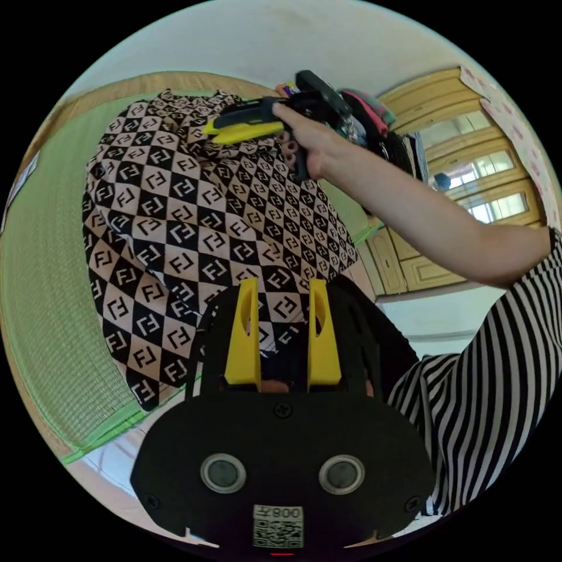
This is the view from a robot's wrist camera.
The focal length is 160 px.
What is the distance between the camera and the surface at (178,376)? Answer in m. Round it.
Roughly 0.14 metres
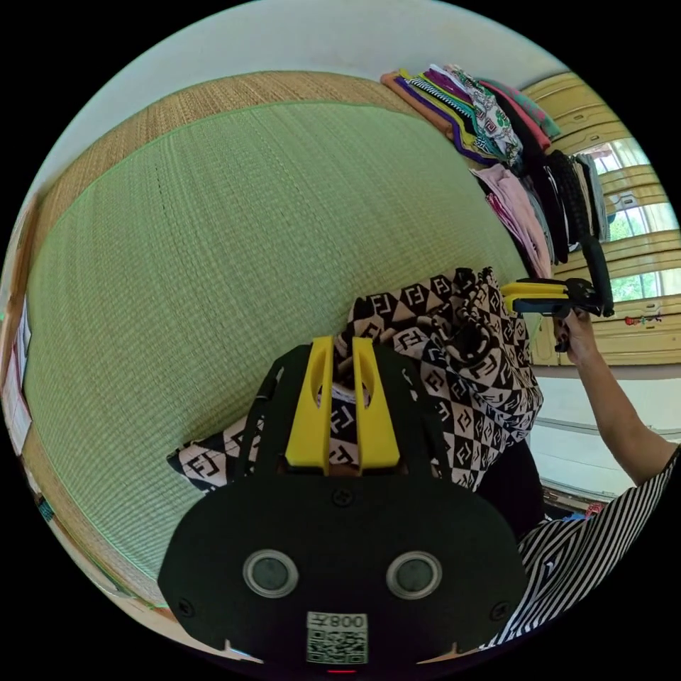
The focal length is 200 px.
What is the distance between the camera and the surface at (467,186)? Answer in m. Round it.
Roughly 0.32 metres
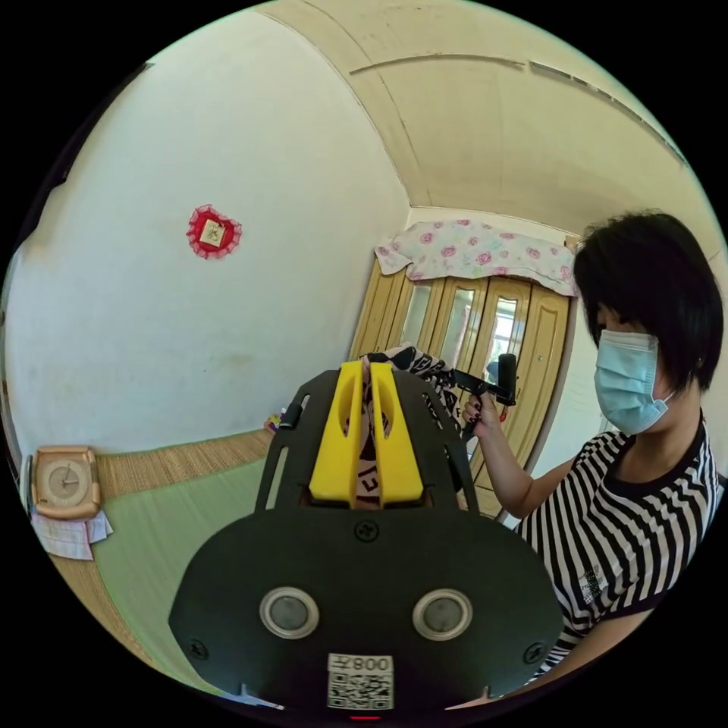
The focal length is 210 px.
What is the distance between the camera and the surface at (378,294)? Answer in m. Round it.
Roughly 1.99 metres
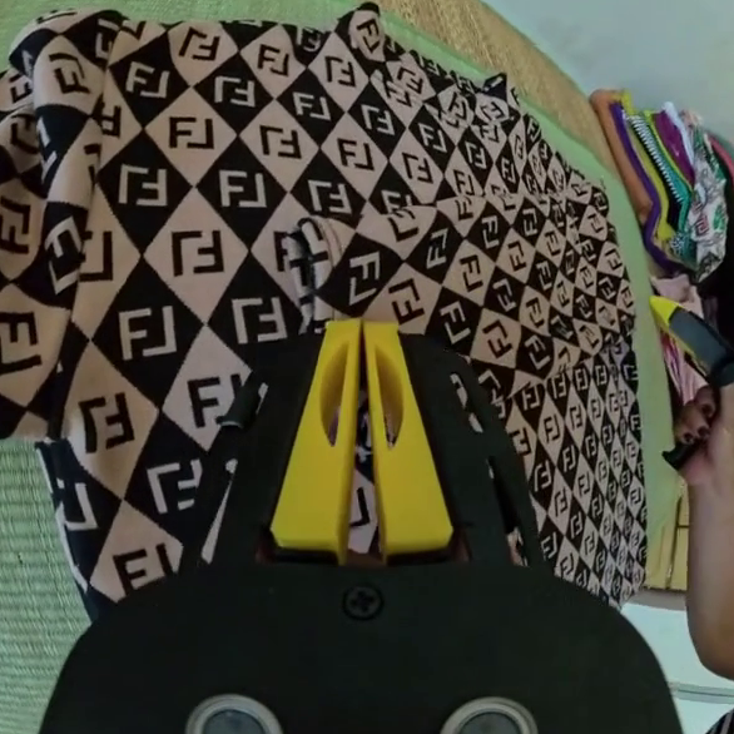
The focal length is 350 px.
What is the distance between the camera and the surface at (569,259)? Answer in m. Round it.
Roughly 0.30 metres
